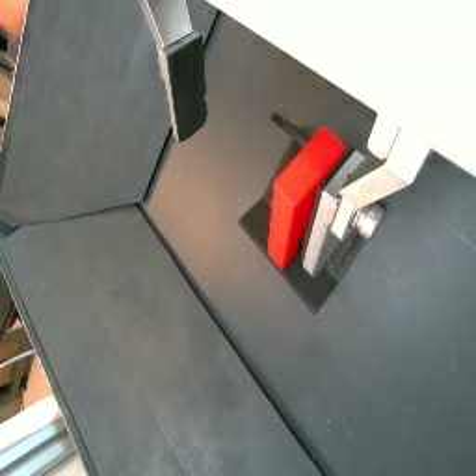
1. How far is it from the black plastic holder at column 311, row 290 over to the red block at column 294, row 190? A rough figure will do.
0.12 m.
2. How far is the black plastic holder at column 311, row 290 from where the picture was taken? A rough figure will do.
0.32 m.
